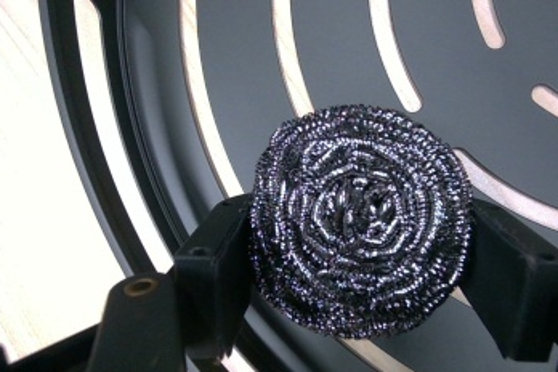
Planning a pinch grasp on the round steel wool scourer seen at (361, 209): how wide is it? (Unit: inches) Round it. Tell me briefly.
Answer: It measures about 2 in.
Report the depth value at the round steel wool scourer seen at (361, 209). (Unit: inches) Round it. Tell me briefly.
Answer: Roughly 3 in.
